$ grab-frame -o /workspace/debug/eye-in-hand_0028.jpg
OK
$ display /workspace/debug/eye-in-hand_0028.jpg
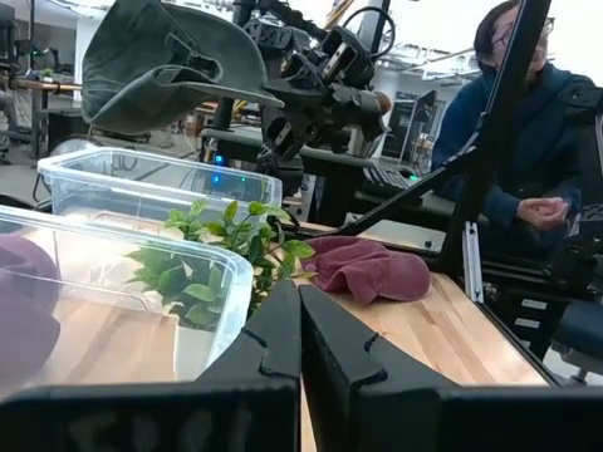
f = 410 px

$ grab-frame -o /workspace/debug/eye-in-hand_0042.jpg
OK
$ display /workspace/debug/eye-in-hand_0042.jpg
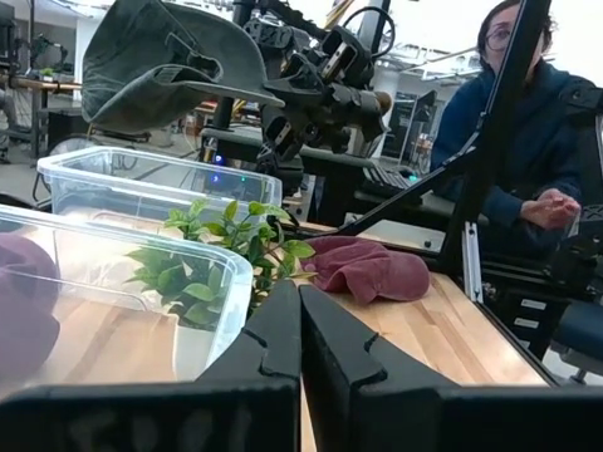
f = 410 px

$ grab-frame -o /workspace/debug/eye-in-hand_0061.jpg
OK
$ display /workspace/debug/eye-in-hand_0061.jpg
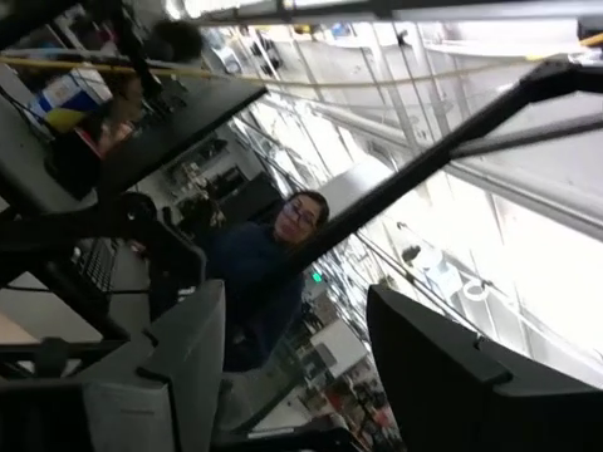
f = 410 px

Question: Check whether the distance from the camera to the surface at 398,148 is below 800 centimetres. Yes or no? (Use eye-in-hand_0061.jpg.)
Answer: yes

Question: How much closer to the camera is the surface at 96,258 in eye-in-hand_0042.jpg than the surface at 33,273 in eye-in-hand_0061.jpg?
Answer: 66.6 centimetres

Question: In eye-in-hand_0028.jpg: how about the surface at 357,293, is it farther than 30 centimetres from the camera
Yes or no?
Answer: yes

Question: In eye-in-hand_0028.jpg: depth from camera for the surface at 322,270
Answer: 64.1 centimetres

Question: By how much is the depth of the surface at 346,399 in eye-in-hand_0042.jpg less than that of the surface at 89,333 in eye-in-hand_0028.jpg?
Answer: 22.6 centimetres

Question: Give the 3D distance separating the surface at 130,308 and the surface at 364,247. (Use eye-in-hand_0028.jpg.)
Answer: 46.4 centimetres

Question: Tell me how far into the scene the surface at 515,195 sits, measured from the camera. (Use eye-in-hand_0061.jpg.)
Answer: 273.2 centimetres

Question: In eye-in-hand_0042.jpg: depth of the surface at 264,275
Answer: 35.3 centimetres

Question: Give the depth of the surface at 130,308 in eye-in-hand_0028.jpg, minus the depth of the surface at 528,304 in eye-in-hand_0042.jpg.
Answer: -59.7 centimetres

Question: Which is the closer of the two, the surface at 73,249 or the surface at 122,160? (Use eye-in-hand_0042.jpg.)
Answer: the surface at 73,249

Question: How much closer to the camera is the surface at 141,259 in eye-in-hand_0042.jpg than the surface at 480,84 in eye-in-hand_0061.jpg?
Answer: 222.5 centimetres

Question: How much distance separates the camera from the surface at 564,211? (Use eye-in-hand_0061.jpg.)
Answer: 246.9 centimetres

